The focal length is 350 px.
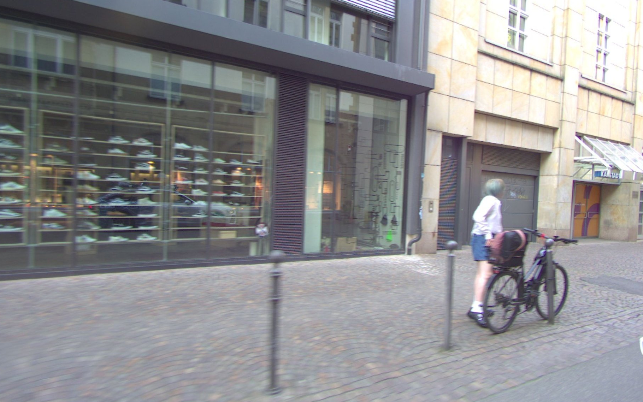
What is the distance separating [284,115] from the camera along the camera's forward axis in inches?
279

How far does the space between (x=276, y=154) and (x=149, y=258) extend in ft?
9.66

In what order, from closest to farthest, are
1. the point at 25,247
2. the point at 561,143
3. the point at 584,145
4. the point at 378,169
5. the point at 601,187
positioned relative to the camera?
the point at 25,247, the point at 378,169, the point at 561,143, the point at 584,145, the point at 601,187

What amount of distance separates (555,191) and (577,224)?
419cm

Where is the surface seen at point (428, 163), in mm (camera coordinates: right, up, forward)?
(2758, 942, 9004)

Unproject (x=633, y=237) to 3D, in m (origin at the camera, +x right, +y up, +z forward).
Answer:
(13.27, -1.48, 14.87)

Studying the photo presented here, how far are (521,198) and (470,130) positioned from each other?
4.39 metres

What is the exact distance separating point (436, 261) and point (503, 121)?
5.62 m

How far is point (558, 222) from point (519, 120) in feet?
12.3

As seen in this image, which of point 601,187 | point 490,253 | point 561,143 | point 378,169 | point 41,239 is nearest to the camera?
point 490,253

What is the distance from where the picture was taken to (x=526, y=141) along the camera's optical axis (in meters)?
11.4

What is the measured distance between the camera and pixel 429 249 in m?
9.15

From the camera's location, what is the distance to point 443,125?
30.1ft

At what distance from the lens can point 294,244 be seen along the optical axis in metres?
7.29

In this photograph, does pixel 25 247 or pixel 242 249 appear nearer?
pixel 25 247

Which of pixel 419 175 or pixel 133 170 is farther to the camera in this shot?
pixel 419 175

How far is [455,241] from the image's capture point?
3412mm

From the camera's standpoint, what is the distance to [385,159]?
9.35 metres

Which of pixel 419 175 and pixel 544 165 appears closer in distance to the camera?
pixel 419 175

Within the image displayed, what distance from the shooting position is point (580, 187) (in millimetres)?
14803

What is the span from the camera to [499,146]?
11423 millimetres

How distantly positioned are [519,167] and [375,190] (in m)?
5.87

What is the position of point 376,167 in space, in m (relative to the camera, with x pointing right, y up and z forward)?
(1.53, 0.91, 9.73)
